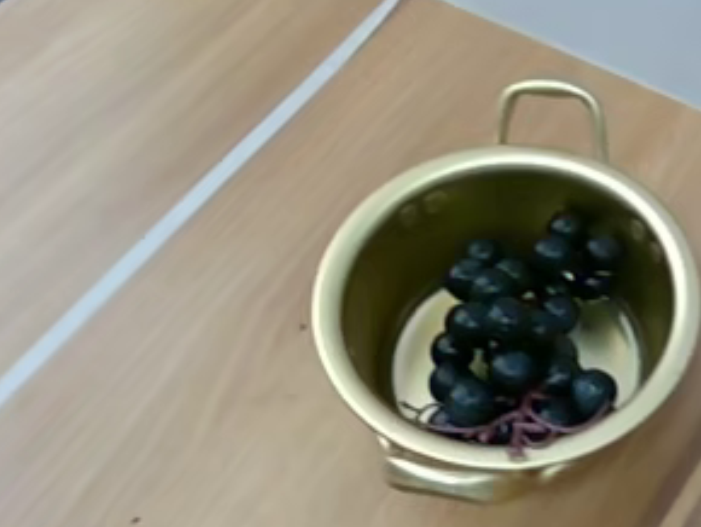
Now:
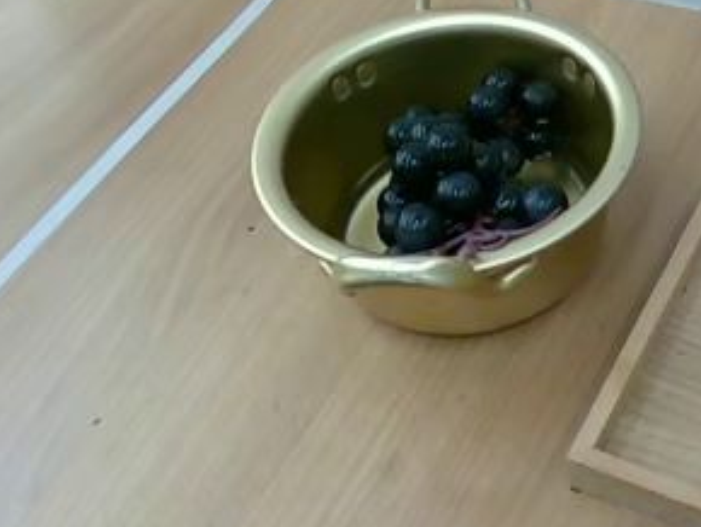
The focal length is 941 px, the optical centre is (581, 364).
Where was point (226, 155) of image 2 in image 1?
[285, 237]
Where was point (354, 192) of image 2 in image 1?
[406, 310]
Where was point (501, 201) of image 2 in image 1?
[552, 375]
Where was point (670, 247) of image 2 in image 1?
out of view
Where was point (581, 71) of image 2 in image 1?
[648, 237]
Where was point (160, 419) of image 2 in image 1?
out of view
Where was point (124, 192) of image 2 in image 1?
[181, 263]
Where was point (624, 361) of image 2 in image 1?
out of view
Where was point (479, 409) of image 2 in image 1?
out of view
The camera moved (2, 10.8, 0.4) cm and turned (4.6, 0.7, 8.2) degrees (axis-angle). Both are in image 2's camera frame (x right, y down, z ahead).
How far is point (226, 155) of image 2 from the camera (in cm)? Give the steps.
Match in image 1: (285, 237)
Lens distortion: small
With the camera's turn undone = (285, 237) rotated by (-4.6, -0.7, -8.2) degrees = (264, 357)
Parallax in y = 357 - 155 = 202 px
Pixels from centre = 357 - 364 = -7 px
Depth = (focal length · move down - pixels from centre · move ahead) / parallax = (941 · 10.8 - (-7) · 0.4) / 202 = (10162.8 - (-2.8)) / 202 = 10165.6 / 202 = 50.3 cm
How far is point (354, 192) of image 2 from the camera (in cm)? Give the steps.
Match in image 1: (406, 310)
Lens distortion: small
With the camera's turn undone = (406, 310) rotated by (-4.6, -0.7, -8.2) degrees = (394, 412)
Parallax in y = 412 - 192 = 220 px
Pixels from centre = 412 - 364 = 48 px
Depth = (focal length · move down - pixels from centre · move ahead) / parallax = (941 · 10.8 - 48 · 0.4) / 220 = (10162.8 - 19.2) / 220 = 10143.6 / 220 = 46.1 cm
